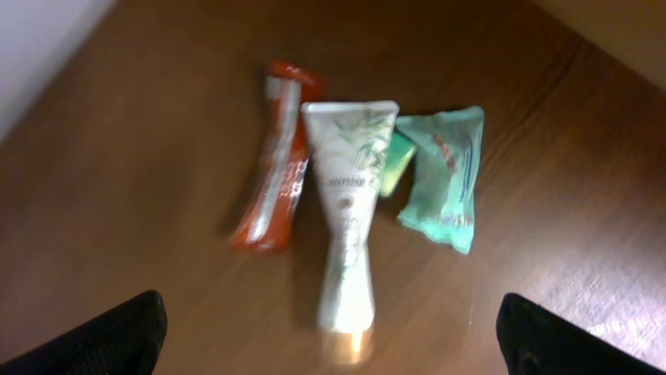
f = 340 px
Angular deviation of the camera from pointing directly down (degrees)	5
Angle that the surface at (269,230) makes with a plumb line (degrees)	66
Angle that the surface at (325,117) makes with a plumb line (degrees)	69
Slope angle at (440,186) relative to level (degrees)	43
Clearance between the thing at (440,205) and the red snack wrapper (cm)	7.4
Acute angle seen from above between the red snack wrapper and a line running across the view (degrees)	79
